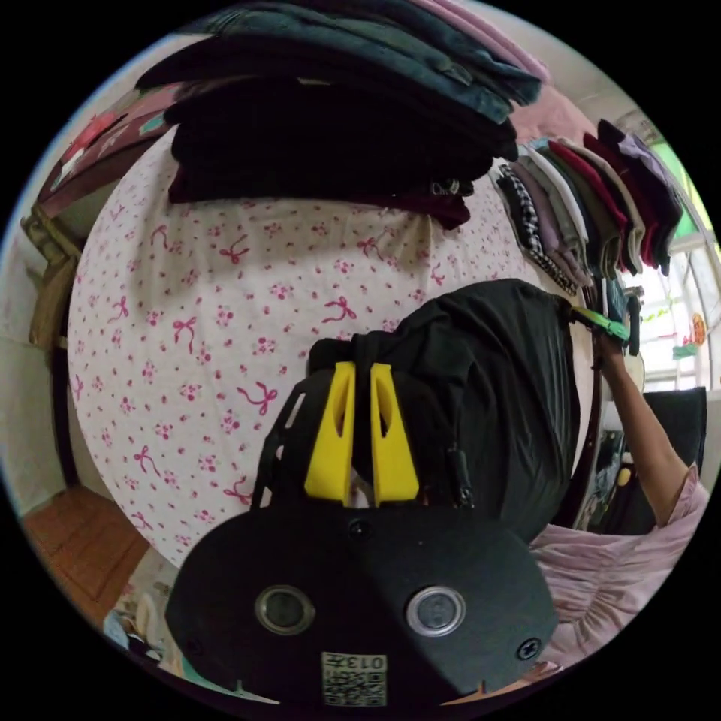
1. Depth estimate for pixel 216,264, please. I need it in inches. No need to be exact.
approximately 7 in
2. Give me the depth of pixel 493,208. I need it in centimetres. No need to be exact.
approximately 37 cm
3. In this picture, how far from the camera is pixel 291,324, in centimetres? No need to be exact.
approximately 20 cm
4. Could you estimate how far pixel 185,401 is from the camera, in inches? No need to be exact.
approximately 6 in
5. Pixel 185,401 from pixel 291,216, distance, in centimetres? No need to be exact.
approximately 23 cm
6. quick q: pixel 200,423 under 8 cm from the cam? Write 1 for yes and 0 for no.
0
